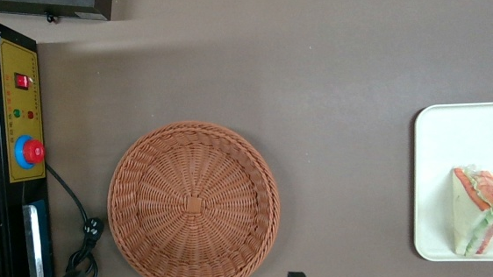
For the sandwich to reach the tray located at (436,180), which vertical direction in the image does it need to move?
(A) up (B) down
A
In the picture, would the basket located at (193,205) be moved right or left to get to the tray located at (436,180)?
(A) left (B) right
B
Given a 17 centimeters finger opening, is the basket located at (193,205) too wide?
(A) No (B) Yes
B
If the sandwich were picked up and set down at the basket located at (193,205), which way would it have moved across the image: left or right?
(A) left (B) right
A
